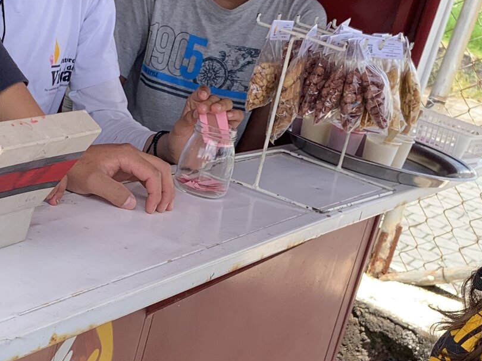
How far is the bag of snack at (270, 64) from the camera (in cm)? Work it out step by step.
Endpoints: (286, 20), (256, 108)
Physical span ≈ 21.4 cm
Span in the image = sqrt((286 - 256)^2 + (108 - 20)^2) = 93 px
Focal length ≈ 1080 px
Depth = focal length * physical span / span in the image = 1080 * 21.4 / 93 = 248.5 cm
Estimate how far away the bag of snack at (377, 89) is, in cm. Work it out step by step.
Endpoints: (377, 35), (378, 130)
Physical span ≈ 21.7 cm
Span in the image = sqrt((378 - 377)^2 + (130 - 35)^2) = 95 px
Depth = focal length * physical span / span in the image = 1080 * 21.7 / 95 = 246.7 cm
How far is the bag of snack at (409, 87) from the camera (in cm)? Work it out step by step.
Endpoints: (404, 41), (410, 133)
Physical span ≈ 22.5 cm
Span in the image = sqrt((410 - 404)^2 + (133 - 41)^2) = 92 px
Depth = focal length * physical span / span in the image = 1080 * 22.5 / 92 = 264.1 cm
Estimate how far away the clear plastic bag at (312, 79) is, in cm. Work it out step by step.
Endpoints: (323, 33), (308, 114)
Physical span ≈ 18.9 cm
Span in the image = sqrt((323 - 308)^2 + (114 - 33)^2) = 82 px
Depth = focal length * physical span / span in the image = 1080 * 18.9 / 82 = 248.9 cm
